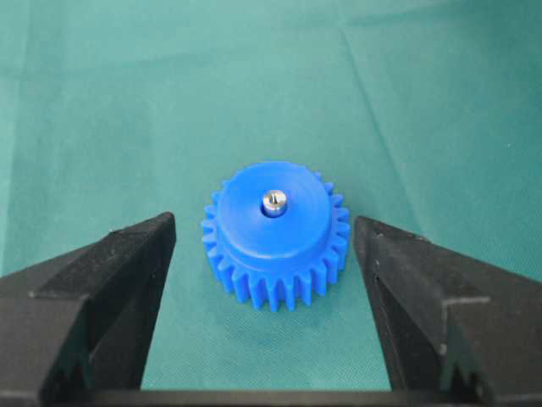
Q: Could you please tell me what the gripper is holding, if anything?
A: Nothing, it looks empty
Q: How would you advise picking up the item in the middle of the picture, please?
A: Grip gently by opposite sides
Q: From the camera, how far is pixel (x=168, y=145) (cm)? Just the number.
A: 36.4
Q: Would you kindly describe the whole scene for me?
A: A blue gear with teeth around its edge sits on a green, cloth-like surface, with a small silvery pin at its centre. Two dark gripper fingers reach in from the lower left and lower right, on either side of the gear.
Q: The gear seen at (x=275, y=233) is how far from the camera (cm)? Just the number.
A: 27.3
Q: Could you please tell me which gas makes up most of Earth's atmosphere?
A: Nitrogen
